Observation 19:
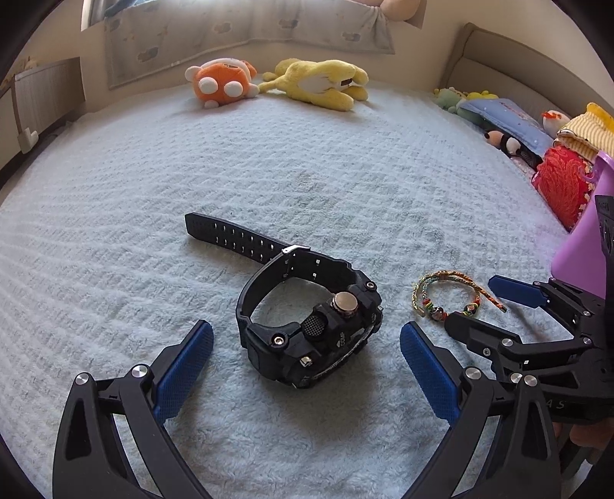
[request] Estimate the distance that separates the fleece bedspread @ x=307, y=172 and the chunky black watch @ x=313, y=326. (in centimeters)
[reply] 17.0 cm
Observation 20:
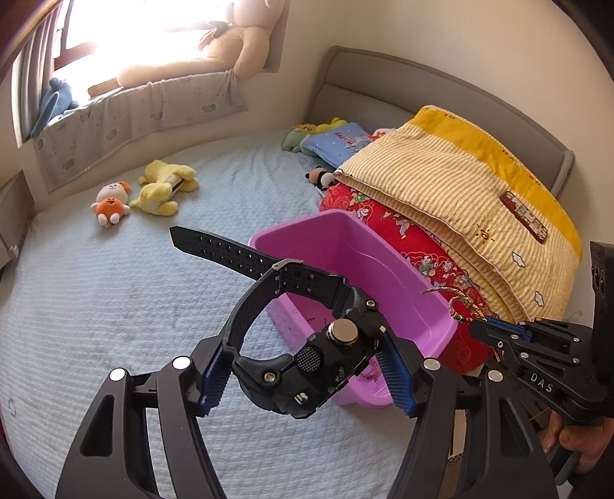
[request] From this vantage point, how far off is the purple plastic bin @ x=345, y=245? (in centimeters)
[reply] 55.0 cm
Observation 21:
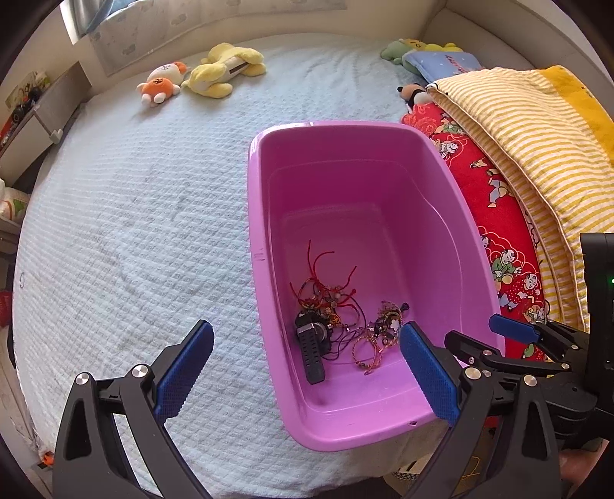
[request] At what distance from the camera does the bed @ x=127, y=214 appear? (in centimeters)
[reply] 40.7 cm
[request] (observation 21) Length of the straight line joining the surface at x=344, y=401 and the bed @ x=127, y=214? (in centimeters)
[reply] 57.2 cm
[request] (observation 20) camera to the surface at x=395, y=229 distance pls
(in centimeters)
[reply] 50.7 cm
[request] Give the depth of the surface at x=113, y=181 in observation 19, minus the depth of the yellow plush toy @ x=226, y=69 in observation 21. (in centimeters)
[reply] -31.9 cm
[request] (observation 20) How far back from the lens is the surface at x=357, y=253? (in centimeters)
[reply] 53.0 cm
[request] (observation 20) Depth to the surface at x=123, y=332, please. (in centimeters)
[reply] 40.1 cm
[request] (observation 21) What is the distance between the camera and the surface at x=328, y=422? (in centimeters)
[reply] 19.0 cm
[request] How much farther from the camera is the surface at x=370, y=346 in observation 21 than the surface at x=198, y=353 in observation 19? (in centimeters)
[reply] 27.0 cm
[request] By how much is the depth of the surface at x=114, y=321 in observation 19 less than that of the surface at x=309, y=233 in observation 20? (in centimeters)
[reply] 40.3 cm
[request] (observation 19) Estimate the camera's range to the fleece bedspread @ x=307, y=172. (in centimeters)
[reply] 21.5 cm
